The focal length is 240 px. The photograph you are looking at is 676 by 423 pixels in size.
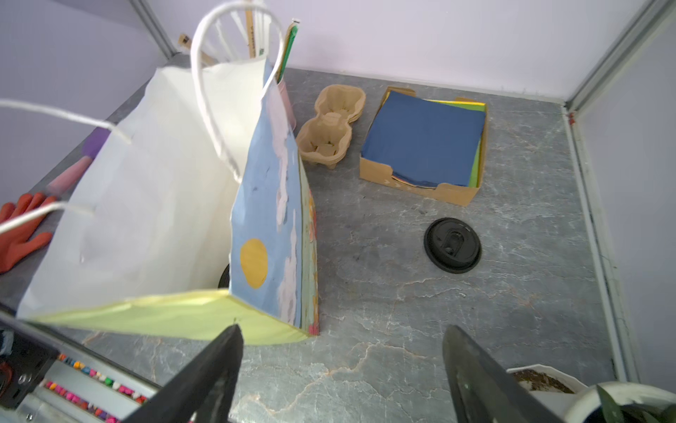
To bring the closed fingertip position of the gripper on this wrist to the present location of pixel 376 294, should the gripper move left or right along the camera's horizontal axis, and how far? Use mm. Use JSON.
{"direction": "right", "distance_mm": 56}

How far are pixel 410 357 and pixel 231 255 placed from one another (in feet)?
0.993

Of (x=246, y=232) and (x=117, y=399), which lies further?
(x=117, y=399)

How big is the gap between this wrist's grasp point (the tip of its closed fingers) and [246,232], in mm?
87

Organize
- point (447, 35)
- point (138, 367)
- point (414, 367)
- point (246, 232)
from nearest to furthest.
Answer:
1. point (246, 232)
2. point (414, 367)
3. point (138, 367)
4. point (447, 35)

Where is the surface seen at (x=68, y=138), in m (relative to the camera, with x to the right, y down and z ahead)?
(-0.729, -0.162, 0.632)

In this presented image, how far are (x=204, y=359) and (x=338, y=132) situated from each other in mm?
457

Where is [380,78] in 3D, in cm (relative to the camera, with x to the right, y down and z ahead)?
(10.4, -31.7, 64.5)

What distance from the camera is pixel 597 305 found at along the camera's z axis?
1.123ft

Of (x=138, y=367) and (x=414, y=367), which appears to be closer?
(x=414, y=367)

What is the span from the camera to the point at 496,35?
0.519m

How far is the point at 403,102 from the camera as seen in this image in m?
0.506

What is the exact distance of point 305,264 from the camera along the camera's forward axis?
0.299 m

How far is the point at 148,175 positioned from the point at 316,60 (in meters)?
0.611

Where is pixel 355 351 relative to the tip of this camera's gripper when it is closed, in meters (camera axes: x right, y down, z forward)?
(0.020, 0.144, 0.240)

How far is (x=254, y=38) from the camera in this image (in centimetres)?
45.8

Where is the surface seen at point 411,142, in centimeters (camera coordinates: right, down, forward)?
(13.3, -11.0, 45.4)

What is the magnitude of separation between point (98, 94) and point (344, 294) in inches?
34.10

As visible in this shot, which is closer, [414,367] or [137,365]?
[414,367]

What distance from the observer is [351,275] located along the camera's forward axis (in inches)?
15.21

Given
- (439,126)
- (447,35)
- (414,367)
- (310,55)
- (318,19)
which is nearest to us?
(414,367)

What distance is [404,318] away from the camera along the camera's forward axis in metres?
0.350

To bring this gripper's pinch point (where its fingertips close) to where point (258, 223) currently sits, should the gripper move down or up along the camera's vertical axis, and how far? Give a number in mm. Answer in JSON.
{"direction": "up", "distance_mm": 38}

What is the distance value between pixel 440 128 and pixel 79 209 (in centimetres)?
50.4

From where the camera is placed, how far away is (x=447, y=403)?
0.300 meters

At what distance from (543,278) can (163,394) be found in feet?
1.548

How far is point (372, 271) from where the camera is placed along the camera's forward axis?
1.271 feet
